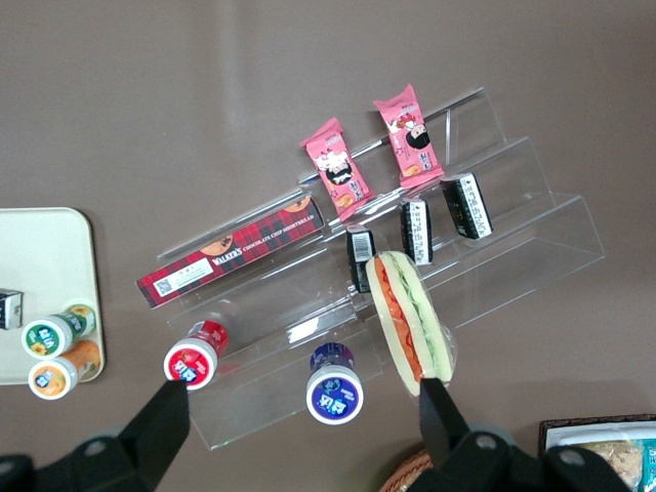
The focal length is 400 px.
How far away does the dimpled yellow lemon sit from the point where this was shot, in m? not in the image
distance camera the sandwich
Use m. approx. 0.383 m
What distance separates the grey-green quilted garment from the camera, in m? not in view
